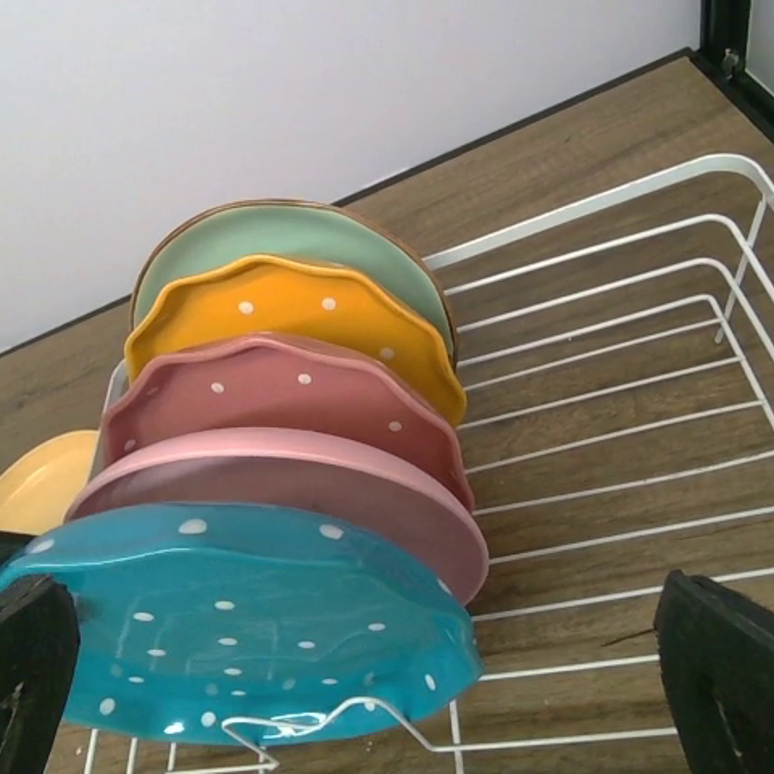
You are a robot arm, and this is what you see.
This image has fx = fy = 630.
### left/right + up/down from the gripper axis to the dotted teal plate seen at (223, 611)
It's 4.9 cm left and 9.4 cm down in the gripper's frame.

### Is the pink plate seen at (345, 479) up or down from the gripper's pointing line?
To aim directly at the pink plate seen at (345, 479), the end effector must shift, in its own frame, down.

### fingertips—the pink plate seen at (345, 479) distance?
Something like 14.9 cm.

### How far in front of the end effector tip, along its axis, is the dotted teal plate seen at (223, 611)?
Close to 9.4 cm.

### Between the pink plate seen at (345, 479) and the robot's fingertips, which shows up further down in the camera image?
The robot's fingertips are further down in the camera image.

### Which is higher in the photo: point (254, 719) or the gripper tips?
The gripper tips are higher in the photo.

